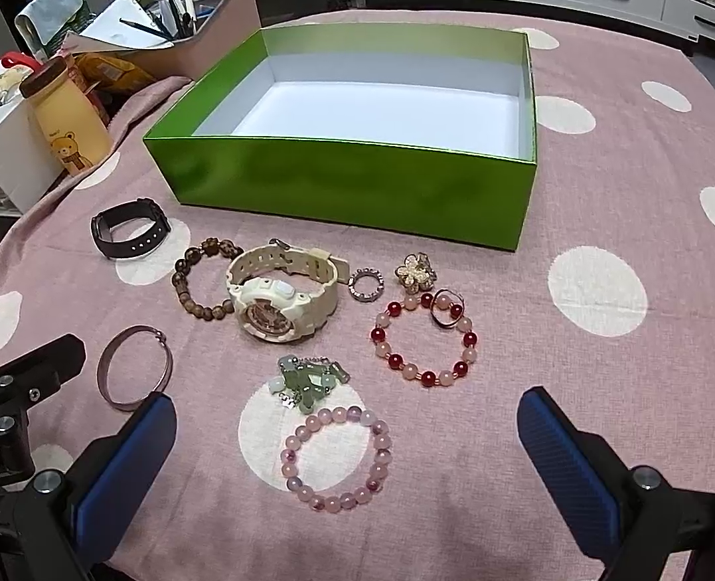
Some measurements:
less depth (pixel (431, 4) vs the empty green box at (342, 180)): the empty green box at (342, 180)
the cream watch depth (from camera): 21 centimeters
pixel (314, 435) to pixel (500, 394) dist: 10 centimeters
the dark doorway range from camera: no dark doorway visible
